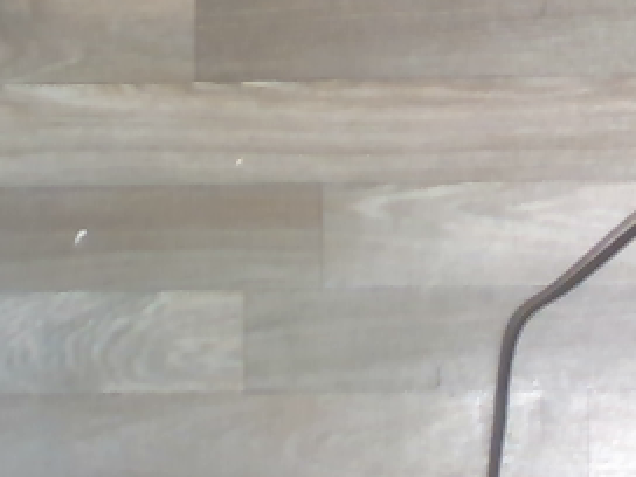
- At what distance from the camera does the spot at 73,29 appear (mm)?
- Roughly 892 mm.
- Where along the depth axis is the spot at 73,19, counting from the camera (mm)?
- Roughly 892 mm from the viewpoint.
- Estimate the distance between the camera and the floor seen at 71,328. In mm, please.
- 887 mm, roughly.
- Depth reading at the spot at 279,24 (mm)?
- 904 mm or so.
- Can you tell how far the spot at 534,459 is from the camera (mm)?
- Approximately 911 mm.
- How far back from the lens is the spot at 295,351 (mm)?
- Its depth is about 899 mm.
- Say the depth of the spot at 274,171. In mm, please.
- 901 mm, roughly.
